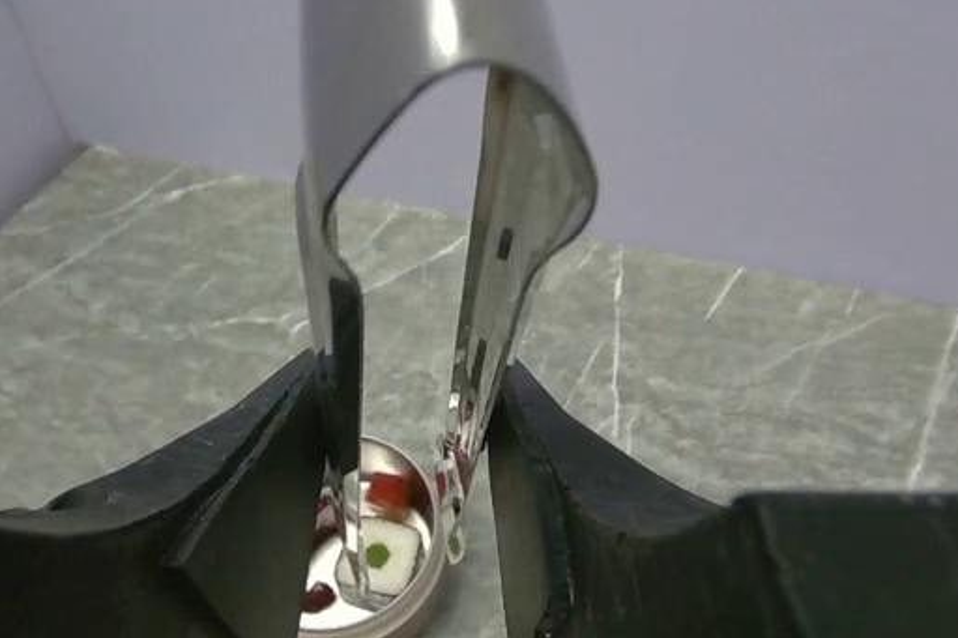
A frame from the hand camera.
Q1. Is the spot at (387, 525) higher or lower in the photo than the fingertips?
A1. lower

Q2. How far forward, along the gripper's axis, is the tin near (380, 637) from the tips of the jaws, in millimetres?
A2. 11 mm

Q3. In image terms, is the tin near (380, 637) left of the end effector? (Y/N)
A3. Y

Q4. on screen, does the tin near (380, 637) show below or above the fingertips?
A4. below

